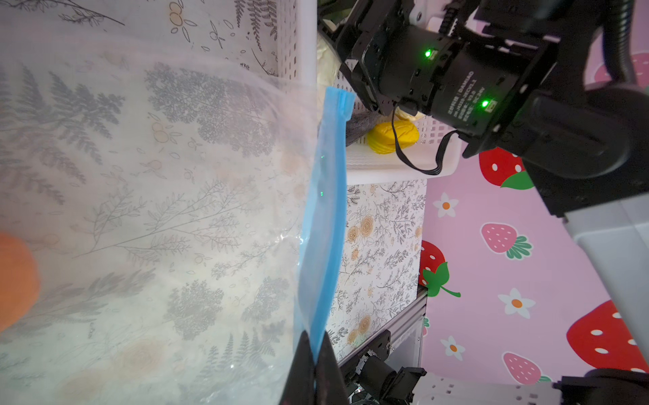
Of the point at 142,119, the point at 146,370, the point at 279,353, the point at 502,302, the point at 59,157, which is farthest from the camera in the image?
the point at 502,302

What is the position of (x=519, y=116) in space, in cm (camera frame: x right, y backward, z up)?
(13.1, -14.6, 5.8)

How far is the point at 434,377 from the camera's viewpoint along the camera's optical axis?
14.23 inches

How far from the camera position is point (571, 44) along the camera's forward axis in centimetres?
13.0

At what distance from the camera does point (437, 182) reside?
0.613 meters

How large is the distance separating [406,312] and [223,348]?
19.48 inches

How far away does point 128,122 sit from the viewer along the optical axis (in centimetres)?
19.0

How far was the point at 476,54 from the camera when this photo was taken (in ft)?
0.549

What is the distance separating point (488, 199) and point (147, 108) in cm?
64.9

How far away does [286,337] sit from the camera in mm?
342

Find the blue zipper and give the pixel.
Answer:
(325, 217)

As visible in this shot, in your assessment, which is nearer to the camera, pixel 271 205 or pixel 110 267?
pixel 110 267

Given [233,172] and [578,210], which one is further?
[233,172]

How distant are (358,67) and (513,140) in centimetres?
14.5

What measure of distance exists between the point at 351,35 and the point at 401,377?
0.490 m

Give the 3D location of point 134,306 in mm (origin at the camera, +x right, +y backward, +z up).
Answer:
(-170, -212, -82)

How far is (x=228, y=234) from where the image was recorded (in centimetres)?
26.1

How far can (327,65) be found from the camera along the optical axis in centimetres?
24.9
